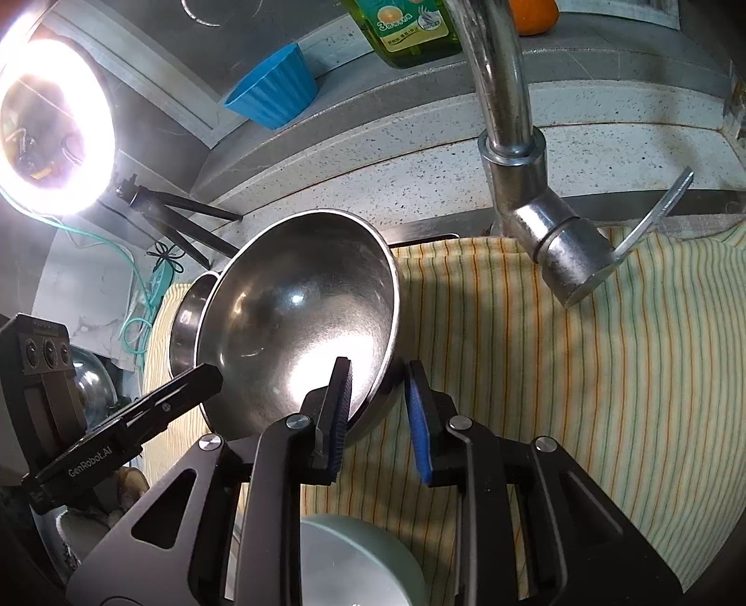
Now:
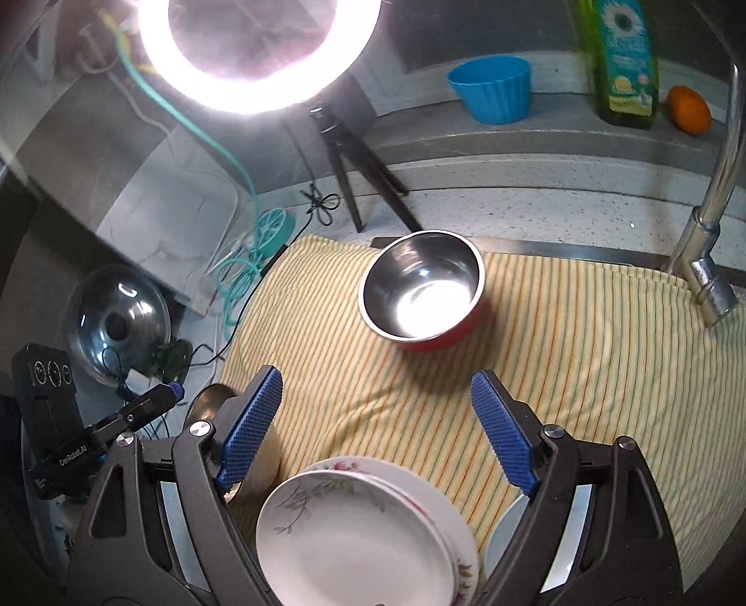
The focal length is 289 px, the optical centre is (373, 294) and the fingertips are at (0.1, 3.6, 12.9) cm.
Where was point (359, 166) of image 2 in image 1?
[170, 222]
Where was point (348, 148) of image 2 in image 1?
[153, 211]
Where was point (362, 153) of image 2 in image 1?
[165, 211]
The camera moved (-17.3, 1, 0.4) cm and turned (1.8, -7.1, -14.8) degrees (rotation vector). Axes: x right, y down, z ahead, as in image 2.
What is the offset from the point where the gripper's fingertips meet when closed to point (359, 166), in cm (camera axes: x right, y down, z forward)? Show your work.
Same point in image 1: (170, 222)
Lens distortion: too large to triangulate
Depth ≈ 31.0 cm
Right of the camera ≈ -1.7 cm
Down from the camera ≈ -14.8 cm
From the fingertips = (right, down, depth) - fingertips = (-1.7, -14.8, 31.0) - (0.1, 3.6, 12.9) = (-1.8, -18.4, 18.1) cm
Would closing now pinch that exact spot? no
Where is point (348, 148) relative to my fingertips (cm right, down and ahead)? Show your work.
Same point in image 1: (153, 211)
Lens distortion: too large to triangulate
Depth ≈ 29.4 cm
Right of the camera ≈ -2.8 cm
Down from the camera ≈ -16.5 cm
From the fingertips = (right, down, depth) - fingertips = (-2.8, -16.5, 29.4) - (0.1, 3.6, 12.9) = (-2.9, -20.1, 16.5) cm
Would closing now pinch that exact spot? no
